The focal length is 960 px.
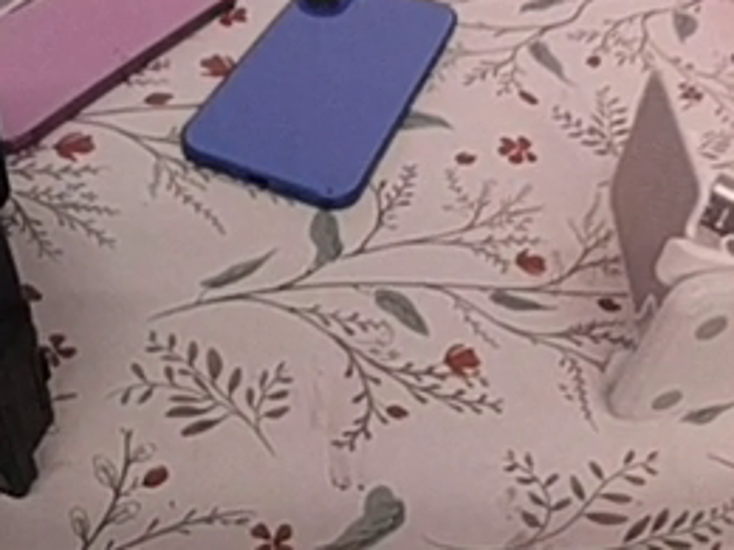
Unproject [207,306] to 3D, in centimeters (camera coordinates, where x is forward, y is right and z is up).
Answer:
(30.7, -5.1, -1.0)

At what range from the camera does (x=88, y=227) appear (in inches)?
12.76

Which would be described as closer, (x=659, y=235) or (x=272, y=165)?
(x=659, y=235)

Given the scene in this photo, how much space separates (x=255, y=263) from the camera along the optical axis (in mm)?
323

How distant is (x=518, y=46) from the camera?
430 millimetres

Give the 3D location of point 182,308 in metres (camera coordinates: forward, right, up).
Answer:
(0.305, -0.059, -0.011)

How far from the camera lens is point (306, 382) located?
293 millimetres

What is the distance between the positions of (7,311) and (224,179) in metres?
0.136

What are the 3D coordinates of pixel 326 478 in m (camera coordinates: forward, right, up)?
(0.272, -0.011, -0.058)

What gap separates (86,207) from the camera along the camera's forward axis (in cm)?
33.0

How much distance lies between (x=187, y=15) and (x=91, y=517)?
23.5 cm

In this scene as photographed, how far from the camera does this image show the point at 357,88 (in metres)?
0.381

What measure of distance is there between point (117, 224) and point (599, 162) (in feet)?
0.628

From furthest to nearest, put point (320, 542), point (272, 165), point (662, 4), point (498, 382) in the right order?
point (662, 4) > point (272, 165) > point (498, 382) > point (320, 542)

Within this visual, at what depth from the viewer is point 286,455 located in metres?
0.275

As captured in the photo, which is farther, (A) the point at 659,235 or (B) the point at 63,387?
(A) the point at 659,235

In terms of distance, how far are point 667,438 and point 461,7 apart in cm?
23.8

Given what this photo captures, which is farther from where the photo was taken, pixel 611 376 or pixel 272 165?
pixel 272 165

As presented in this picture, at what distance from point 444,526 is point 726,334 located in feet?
0.323

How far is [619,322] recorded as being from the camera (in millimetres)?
326

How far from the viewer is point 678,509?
0.920 ft

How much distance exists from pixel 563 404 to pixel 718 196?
93 millimetres

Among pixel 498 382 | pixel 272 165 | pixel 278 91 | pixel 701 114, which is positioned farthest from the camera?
pixel 701 114
